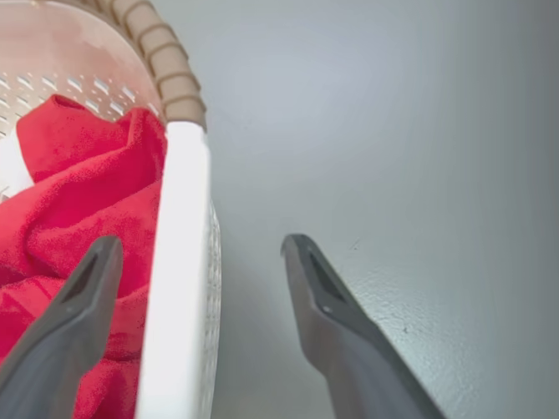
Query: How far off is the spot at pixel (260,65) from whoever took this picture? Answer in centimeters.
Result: ~26 cm
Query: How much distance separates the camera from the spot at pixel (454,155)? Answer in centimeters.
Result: ~23 cm
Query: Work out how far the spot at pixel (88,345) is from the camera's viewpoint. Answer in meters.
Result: ~0.08 m
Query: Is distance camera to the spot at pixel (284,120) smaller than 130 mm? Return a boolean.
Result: False
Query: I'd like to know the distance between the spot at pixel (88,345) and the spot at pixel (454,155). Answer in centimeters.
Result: ~21 cm
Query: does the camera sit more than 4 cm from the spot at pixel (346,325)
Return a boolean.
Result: True
